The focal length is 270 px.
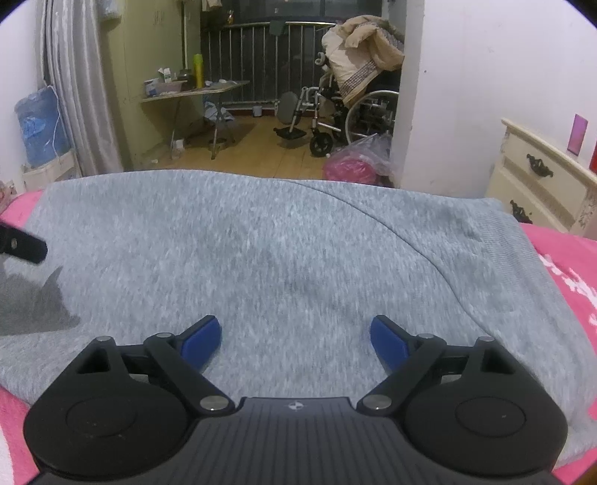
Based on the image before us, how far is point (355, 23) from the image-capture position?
3.136ft

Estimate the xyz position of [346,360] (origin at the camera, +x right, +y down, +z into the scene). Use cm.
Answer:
(2.4, 5.1, 12.6)

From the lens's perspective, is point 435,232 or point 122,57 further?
point 122,57

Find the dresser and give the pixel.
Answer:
(541, 179)

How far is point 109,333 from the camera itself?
0.126 m

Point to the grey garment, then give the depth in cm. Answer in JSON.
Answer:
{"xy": [280, 254], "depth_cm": 16.2}

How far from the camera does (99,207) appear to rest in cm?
19.0

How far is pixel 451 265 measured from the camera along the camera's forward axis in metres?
0.154

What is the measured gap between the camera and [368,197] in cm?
19.5

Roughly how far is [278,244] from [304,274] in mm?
25

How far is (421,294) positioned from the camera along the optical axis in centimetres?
14.5

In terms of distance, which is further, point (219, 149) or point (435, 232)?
point (219, 149)

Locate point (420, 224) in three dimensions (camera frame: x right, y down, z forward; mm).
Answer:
(86, -21, 180)

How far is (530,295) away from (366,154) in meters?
1.291

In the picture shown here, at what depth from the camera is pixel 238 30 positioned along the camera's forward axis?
1.955 meters

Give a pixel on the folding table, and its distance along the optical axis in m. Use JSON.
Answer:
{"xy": [194, 91], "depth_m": 1.283}

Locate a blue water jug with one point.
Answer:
(41,127)

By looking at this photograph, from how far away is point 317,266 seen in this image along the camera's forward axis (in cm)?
15.8

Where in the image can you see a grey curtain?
(75, 93)

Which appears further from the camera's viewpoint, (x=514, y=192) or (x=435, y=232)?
(x=514, y=192)

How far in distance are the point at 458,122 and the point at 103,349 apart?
1.270 m

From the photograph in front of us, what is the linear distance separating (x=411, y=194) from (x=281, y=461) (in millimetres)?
195

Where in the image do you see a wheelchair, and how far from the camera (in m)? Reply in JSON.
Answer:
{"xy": [347, 112], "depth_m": 1.368}
